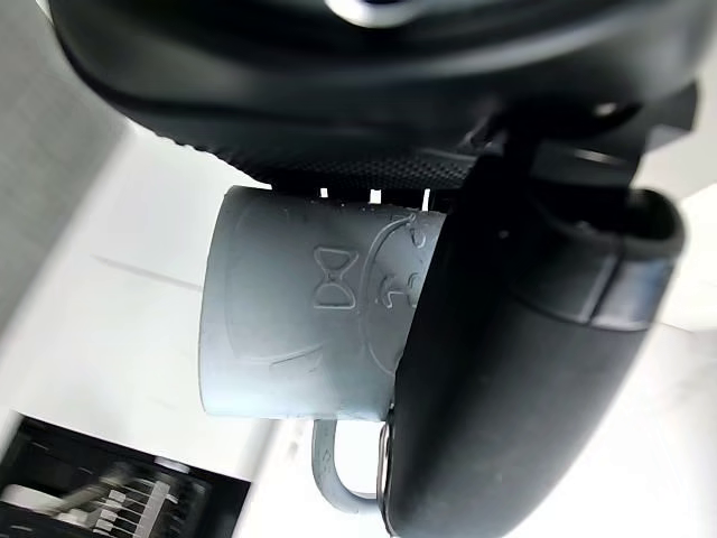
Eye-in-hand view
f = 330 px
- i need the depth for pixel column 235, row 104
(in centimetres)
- From the viewpoint of this photo, pixel column 235, row 104 is 4.6 centimetres away.
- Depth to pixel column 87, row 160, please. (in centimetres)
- Looking through the camera, pixel column 87, row 160 is about 88.0 centimetres away.
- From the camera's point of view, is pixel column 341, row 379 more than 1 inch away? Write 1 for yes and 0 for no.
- 1
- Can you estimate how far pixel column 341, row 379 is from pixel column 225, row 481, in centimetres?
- The direct distance between pixel column 225, row 481 and pixel column 341, row 379 works out to 85.2 centimetres.
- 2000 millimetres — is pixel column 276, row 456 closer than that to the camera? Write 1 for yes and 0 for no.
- 1
